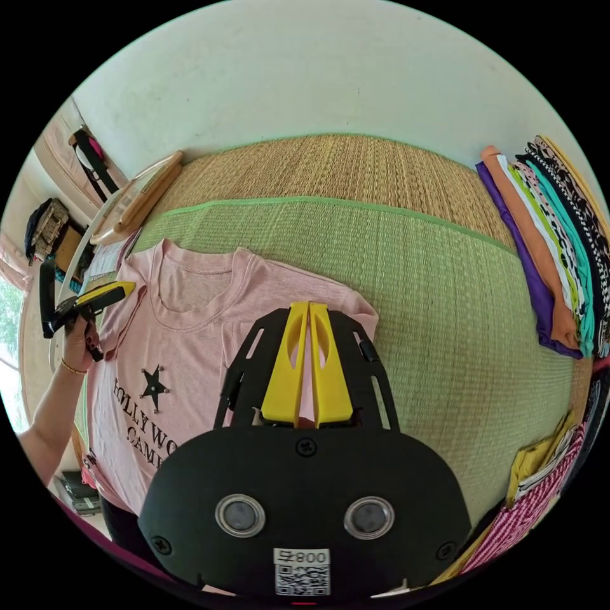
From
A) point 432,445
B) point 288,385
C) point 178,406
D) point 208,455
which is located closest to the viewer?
point 208,455

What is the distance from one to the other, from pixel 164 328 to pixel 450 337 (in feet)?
1.195

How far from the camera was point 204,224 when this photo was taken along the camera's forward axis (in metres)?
0.257

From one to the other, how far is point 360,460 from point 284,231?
24.0 centimetres

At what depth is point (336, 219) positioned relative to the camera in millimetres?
214

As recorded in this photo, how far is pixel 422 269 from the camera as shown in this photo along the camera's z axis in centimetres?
17.9

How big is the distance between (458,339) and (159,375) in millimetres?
382

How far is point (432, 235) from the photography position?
7.38 inches

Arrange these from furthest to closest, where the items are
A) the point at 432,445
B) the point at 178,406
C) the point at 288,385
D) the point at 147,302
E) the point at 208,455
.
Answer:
the point at 147,302 > the point at 178,406 > the point at 432,445 > the point at 288,385 > the point at 208,455

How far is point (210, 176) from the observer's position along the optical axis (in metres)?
0.315

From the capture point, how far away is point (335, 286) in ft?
0.588

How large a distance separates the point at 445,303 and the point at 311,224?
19.0 centimetres

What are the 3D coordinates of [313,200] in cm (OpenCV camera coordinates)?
(1.1, -15.9, 23.1)

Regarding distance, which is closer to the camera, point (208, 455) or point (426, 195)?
point (208, 455)

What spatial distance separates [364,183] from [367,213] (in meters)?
0.069

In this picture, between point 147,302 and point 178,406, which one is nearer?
point 178,406

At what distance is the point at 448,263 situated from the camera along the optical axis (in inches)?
6.88

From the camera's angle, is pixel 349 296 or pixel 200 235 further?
pixel 200 235

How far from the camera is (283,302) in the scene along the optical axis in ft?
0.605

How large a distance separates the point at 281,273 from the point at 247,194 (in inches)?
7.41

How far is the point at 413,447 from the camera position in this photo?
0.042m

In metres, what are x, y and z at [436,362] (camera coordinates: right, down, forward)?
(0.135, 0.054, 0.152)

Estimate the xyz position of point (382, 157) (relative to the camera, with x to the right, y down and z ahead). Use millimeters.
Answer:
(143, -286, 244)
